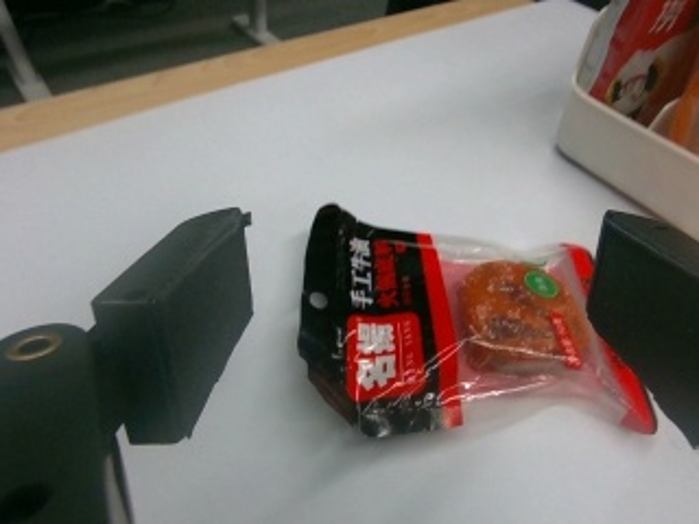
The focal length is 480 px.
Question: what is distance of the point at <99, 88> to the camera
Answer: approximately 0.357m

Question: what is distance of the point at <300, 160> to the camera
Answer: approximately 0.302m

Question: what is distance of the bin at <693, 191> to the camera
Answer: approximately 0.257m

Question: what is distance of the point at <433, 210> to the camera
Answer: approximately 0.281m

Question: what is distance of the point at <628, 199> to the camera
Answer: approximately 0.302m

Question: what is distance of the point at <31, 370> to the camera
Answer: approximately 0.067m

